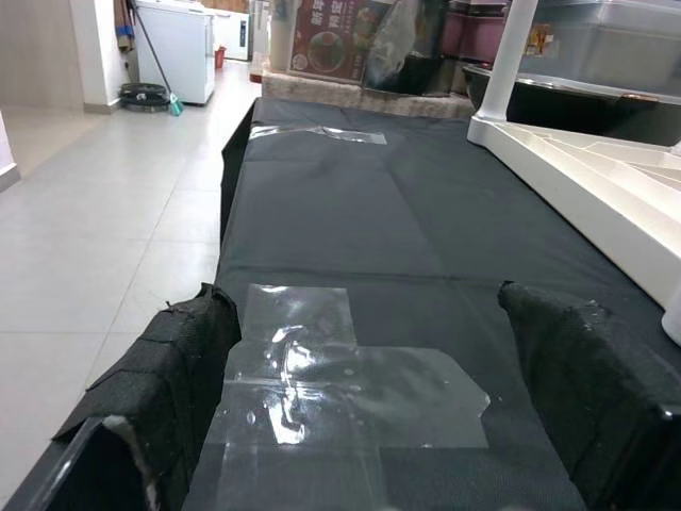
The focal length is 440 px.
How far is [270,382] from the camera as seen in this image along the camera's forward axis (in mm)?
185

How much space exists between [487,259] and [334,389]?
0.180 m

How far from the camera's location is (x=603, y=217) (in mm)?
370

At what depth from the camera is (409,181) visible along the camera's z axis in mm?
446

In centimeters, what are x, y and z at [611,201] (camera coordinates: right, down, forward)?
(24.1, -5.1, 40.2)

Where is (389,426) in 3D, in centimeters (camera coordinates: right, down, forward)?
(1.7, 6.6, 17.3)

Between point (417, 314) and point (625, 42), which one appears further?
point (625, 42)

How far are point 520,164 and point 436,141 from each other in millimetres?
131

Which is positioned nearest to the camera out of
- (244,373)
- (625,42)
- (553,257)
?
(244,373)

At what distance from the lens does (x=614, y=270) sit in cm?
33.7

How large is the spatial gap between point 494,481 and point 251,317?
5.10 inches

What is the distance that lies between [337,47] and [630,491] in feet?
3.681

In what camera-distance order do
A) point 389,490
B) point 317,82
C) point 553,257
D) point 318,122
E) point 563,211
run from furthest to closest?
point 317,82 > point 318,122 > point 563,211 > point 553,257 > point 389,490

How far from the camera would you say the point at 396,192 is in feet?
1.364

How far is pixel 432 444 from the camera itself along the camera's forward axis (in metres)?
0.169

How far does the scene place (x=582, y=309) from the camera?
81 millimetres

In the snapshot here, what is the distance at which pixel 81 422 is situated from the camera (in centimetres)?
5.7

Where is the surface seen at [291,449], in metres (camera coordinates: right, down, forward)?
(-0.020, 0.069, 0.158)

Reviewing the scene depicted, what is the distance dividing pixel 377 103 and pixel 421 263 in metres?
0.884

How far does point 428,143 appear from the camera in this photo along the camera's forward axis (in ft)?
1.978

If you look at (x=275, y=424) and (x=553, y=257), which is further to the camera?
(x=553, y=257)

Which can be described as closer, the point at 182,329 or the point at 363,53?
the point at 182,329

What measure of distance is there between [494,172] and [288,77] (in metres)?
0.690
